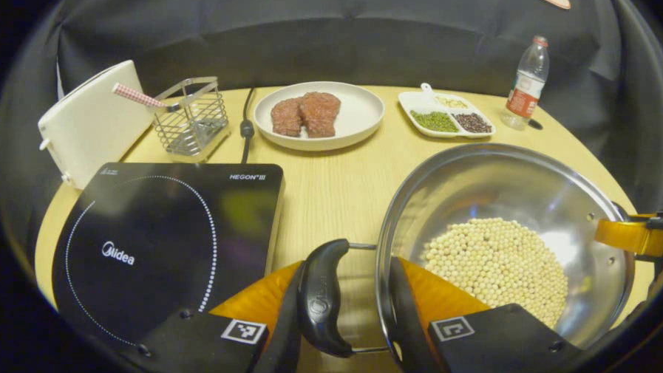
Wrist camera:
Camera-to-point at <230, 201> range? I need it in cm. 19.3 cm
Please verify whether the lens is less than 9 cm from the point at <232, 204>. no
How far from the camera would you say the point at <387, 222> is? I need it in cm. 14.9 cm
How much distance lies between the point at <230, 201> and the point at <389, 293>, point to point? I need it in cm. 15.1 cm
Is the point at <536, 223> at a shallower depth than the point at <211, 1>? yes
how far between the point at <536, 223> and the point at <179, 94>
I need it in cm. 77.3 cm
